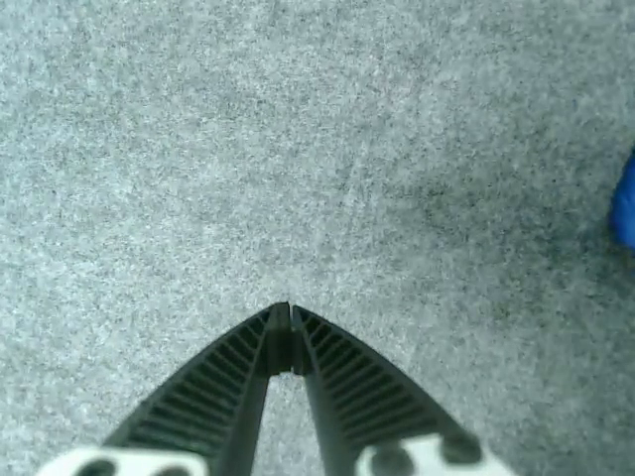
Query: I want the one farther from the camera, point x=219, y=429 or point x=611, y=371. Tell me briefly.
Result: Point x=611, y=371 is the farther one.
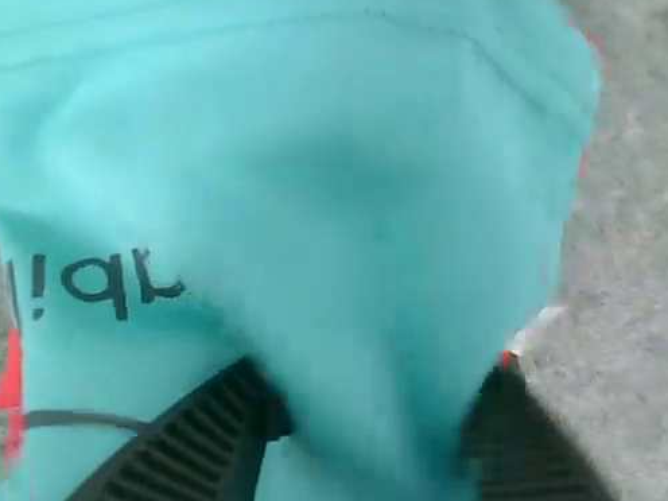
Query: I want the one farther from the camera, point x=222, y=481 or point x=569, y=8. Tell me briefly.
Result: Point x=569, y=8 is the farther one.
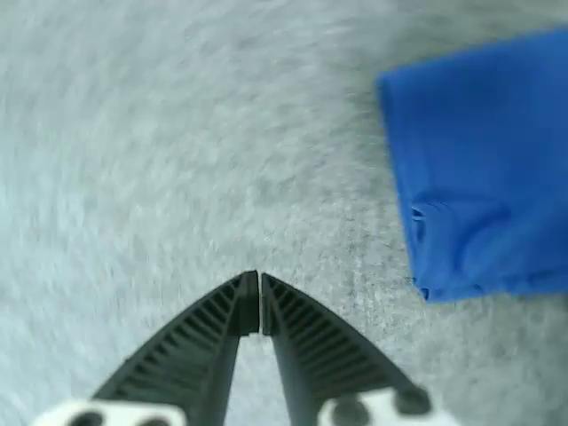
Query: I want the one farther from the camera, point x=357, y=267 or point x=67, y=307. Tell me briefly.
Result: Point x=67, y=307 is the farther one.
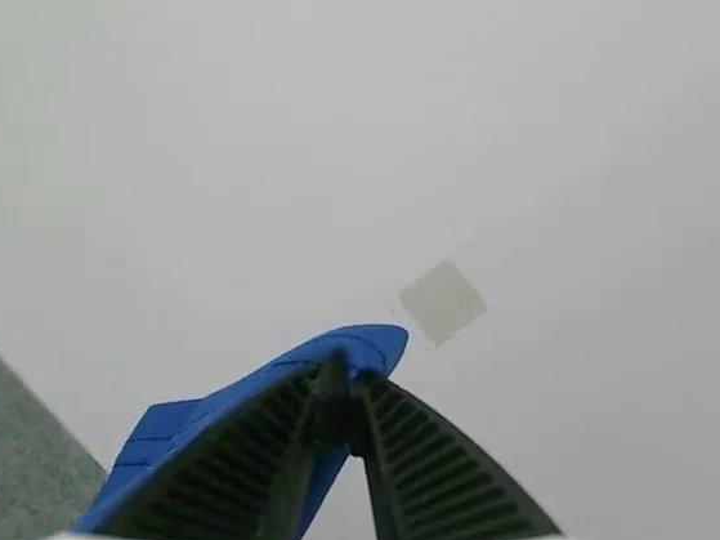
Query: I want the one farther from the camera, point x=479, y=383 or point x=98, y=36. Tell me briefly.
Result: Point x=98, y=36 is the farther one.
